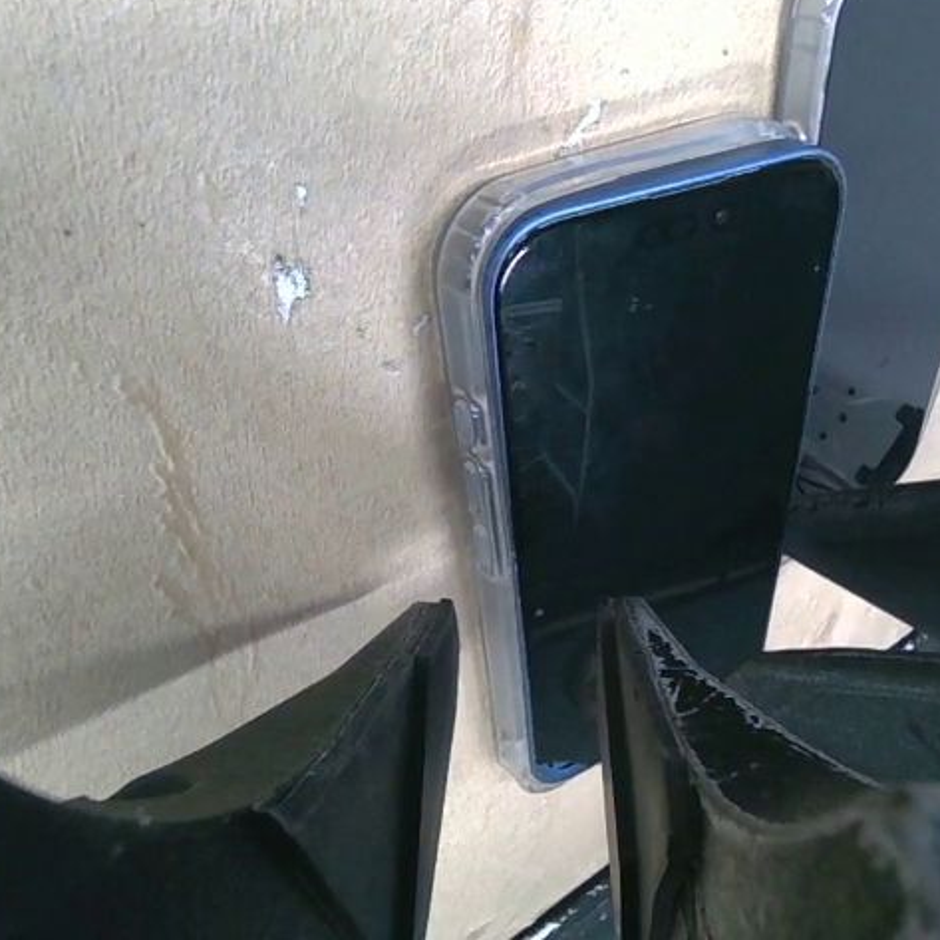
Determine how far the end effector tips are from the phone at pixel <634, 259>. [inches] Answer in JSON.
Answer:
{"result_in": 2.4}
